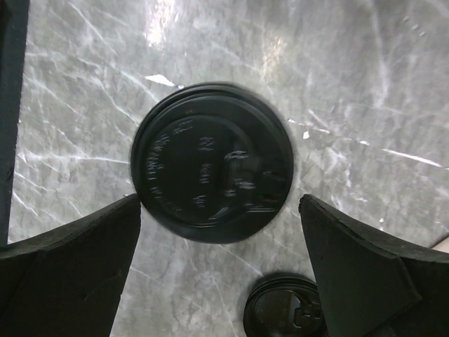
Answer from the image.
(1) How far forward, along the gripper's axis, is the lid from the tips of the jaws? Round it.
Solution: 0.01 meters
(2) Can you confirm the jaws are lined up with the lid to within 0.008 meters?
Solution: No
